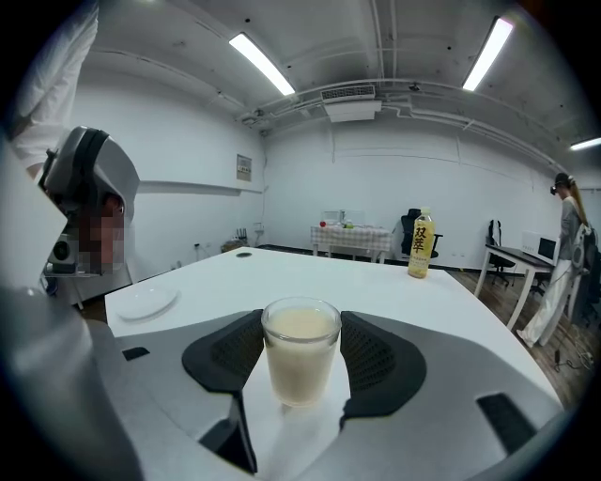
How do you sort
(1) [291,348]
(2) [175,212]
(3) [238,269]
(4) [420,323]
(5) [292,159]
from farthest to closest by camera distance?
(5) [292,159] > (2) [175,212] > (3) [238,269] > (4) [420,323] > (1) [291,348]

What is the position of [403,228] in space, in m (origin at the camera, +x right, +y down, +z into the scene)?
(1.794, -0.219, 2.182)

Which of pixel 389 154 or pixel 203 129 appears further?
pixel 389 154

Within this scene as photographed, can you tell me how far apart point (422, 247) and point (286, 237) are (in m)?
3.163

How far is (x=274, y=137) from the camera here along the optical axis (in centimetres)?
300.9

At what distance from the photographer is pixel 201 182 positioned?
6.519 feet

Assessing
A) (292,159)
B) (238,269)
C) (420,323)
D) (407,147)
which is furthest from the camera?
(292,159)

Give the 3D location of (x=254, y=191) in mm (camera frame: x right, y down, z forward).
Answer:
(-1106, -1181, 3144)

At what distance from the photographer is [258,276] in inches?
15.35

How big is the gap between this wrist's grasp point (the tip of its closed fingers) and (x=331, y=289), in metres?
0.244

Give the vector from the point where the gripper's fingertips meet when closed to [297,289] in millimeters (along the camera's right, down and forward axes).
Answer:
(-4, 64, 223)

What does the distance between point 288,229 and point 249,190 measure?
4.239 feet

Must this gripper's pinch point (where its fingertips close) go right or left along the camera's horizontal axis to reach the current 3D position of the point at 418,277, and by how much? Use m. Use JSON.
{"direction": "right", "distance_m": 0.351}

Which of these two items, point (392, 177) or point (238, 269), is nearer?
point (238, 269)

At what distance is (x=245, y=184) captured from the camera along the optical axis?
9.374ft

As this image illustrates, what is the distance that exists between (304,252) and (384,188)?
2.136 metres

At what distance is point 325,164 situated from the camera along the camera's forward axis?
2.703 metres

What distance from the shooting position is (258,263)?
1.577 feet

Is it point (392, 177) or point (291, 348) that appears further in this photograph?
point (392, 177)

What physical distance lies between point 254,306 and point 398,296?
0.326 metres

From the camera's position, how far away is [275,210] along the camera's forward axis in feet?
11.102

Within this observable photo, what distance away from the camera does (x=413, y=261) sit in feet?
1.135

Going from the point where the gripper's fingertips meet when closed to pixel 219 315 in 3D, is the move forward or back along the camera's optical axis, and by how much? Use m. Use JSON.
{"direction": "forward", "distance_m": 0.125}

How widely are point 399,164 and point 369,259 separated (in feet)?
6.298

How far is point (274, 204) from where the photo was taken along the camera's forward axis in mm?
3362

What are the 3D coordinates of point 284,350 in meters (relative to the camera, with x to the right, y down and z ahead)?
(-0.011, 0.068, 0.074)

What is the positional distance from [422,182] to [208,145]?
12.734ft
